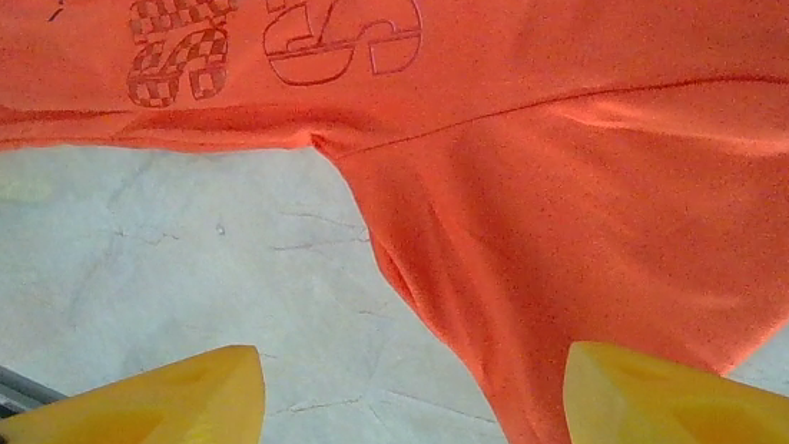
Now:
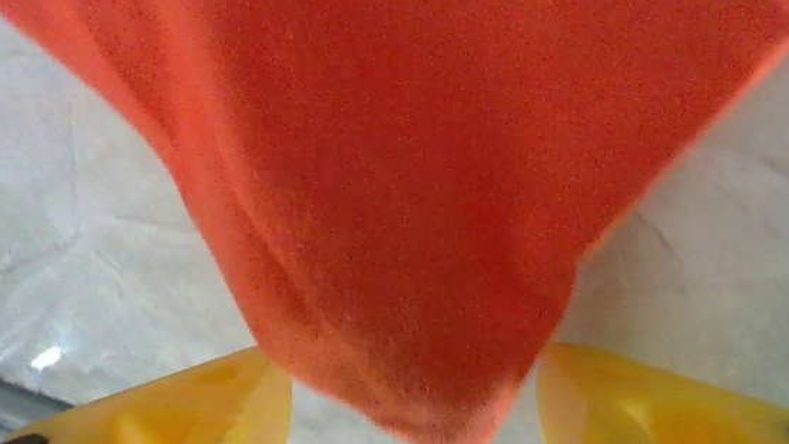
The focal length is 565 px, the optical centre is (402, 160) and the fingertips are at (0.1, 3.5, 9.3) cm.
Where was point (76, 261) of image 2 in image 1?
[353, 411]
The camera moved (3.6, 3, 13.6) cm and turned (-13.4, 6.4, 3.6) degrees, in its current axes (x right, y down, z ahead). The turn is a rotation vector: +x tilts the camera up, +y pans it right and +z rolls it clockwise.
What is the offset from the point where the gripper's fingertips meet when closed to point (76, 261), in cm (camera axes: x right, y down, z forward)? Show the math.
In image 1: (353, 411)
Lens distortion: small
Corrected for the turn = (353, 411) rotated by (13.4, -6.4, -3.6) degrees = (305, 272)
Shift in x = 305 − 76 = 229 px
Pixels from centre = 305 − 402 = -97 px
Depth = (focal length × move right − pixels from centre × move ahead) ÷ shift = (565 × 3.6 − (-97) × 13.6) ÷ 229 = (2034 − (-1319.2)) ÷ 229 = 3353.2 ÷ 229 = 14.6 cm
Right of the camera = (x − centre x) × depth ÷ focal length = (76 − 402) × 14.6 ÷ 565 = -8.4 cm
Down from the camera = (y − centre y) × depth ÷ focal length = (261 − 160) × 14.6 ÷ 565 = 2.6 cm
From the fingertips = (right, down, depth) − fingertips = (-8.4, 2.6, 14.6) − (0.1, 3.5, 9.3) = (-8.5, -0.9, 5.3) cm
Between the fingers? no
